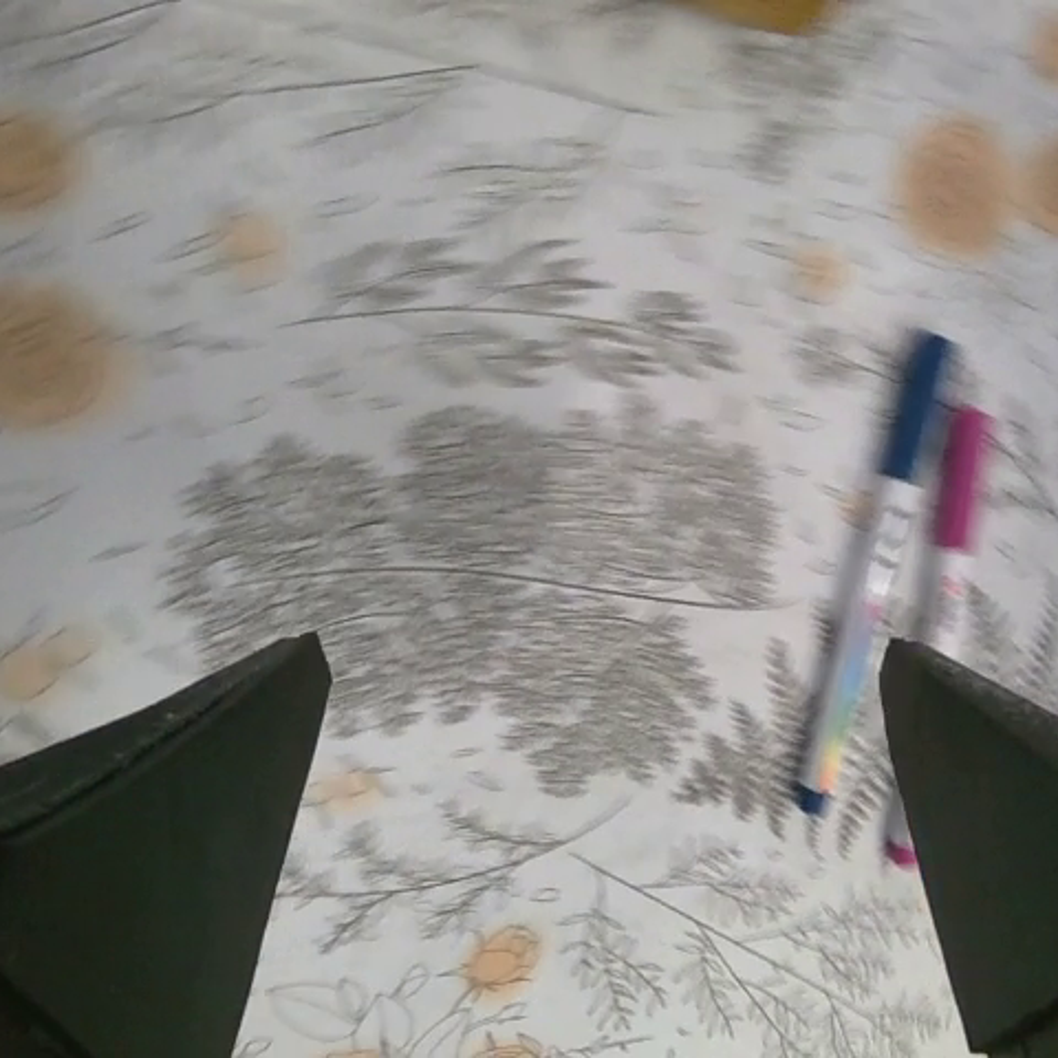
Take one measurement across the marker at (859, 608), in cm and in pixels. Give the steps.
Real span ≈ 14.1 cm
Edges: (800, 808), (941, 337)
Span in the image = √((941 - 800)² + (808 - 337)²) = 492 px
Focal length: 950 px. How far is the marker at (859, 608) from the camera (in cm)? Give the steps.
Distance = focal length · real span / span in the image = 950 · 14.1 / 492 = 27.2 cm
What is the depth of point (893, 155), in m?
0.261
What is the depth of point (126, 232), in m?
0.198
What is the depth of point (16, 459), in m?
0.198
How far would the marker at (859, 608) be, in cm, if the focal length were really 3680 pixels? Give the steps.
Distance = focal length · real span / span in the image = 3680 · 14.1 / 492 = 105.5 cm
